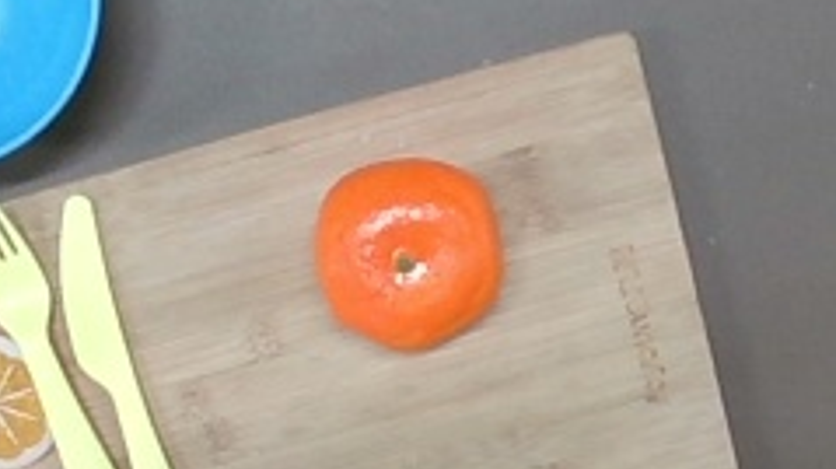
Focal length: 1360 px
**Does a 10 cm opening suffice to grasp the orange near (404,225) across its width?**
yes

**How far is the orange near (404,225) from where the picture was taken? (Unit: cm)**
The depth of the orange near (404,225) is 49.9 cm.

